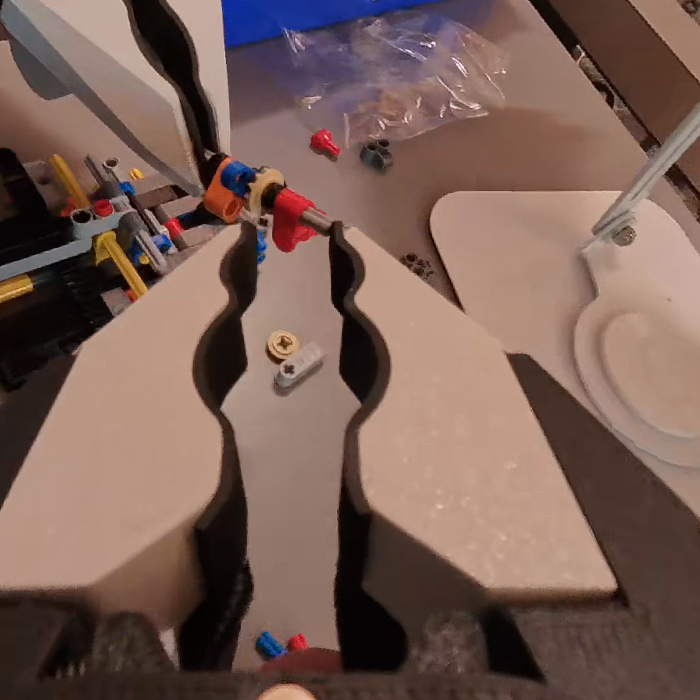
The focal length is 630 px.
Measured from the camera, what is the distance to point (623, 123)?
16.72 inches

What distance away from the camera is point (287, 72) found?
0.331m

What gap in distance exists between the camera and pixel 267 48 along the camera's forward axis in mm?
335

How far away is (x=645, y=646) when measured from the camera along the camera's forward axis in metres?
0.065

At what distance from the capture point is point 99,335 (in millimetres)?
94
